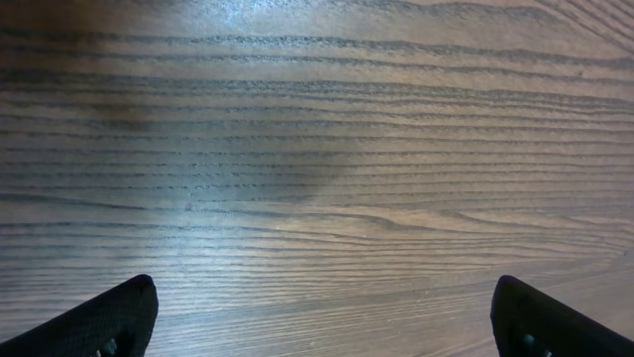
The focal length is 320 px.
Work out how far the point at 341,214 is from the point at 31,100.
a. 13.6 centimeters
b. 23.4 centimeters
a
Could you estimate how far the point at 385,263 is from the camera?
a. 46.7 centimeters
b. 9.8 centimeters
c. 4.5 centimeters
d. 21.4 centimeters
d
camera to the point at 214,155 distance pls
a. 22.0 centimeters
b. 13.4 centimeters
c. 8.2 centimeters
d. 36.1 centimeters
b
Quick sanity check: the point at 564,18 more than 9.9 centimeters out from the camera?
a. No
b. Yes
b
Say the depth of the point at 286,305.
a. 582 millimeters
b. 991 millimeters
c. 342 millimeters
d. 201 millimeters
d
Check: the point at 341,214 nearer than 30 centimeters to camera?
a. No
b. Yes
b
